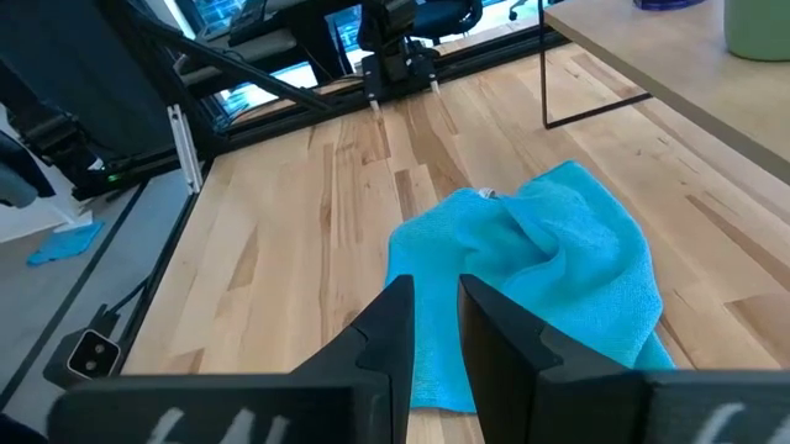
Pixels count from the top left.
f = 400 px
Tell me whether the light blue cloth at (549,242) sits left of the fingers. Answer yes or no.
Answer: no
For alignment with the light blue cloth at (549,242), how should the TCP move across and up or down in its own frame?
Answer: 107 millimetres to the right, 71 millimetres down
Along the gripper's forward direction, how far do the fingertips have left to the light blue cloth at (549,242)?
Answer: 198 millimetres
